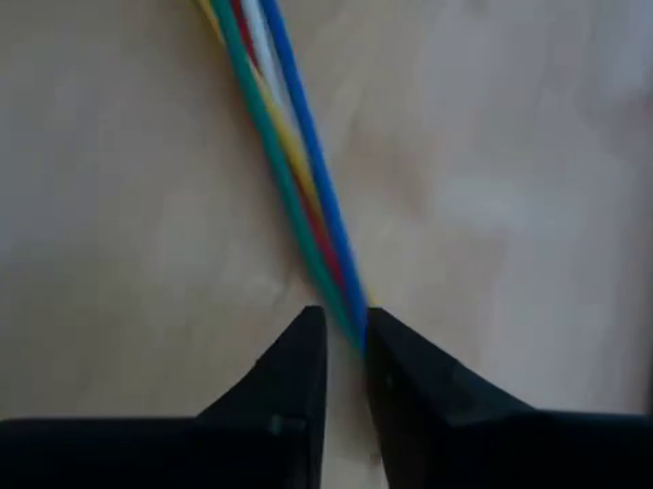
point [18, 404]-to-point [230, 337] depth gap (inches): 1.1
Euclidean point [230, 337]–point [248, 284] (inches): 0.6
depth at point [285, 397] (inches): 2.4
more remote of point [38, 393] and point [248, 284]: point [248, 284]
sensor-to-point [650, 401] distance (inches): 9.6
